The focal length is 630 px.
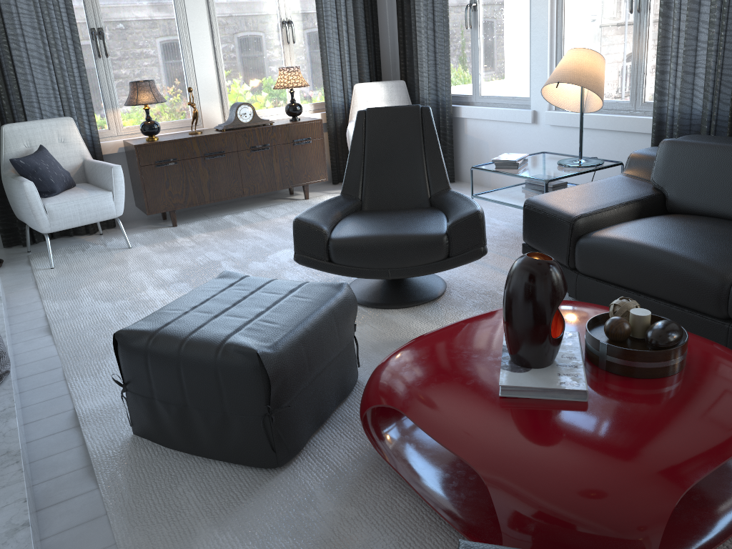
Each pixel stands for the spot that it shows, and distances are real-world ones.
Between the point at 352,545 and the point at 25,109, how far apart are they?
3.78m

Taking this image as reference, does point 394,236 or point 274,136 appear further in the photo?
point 274,136

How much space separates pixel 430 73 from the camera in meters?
4.97

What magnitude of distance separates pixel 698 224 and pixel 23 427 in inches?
100

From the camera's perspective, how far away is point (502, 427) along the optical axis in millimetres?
1402

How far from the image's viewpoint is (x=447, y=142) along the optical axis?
16.5ft

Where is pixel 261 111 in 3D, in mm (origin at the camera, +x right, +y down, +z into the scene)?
(-834, -1106, 5077)

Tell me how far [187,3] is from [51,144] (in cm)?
143

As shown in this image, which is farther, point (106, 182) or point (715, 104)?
point (106, 182)

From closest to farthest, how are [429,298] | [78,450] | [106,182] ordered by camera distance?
1. [78,450]
2. [429,298]
3. [106,182]

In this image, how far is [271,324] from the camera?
1.85 metres

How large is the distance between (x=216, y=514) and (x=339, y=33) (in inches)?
167

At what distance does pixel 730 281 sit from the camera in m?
2.03

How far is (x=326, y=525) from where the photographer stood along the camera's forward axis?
1.57m

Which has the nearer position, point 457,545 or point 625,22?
point 457,545

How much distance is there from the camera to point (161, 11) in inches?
179

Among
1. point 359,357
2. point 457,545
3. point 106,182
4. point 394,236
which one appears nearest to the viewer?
point 457,545

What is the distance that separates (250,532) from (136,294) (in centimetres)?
193

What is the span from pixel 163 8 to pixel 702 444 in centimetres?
444

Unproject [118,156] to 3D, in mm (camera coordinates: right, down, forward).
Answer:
(-1800, -675, 4603)

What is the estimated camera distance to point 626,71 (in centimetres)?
372

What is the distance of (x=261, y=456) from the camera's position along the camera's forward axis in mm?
1769

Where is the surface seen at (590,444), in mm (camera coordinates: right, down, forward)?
(467, 407, 1315)
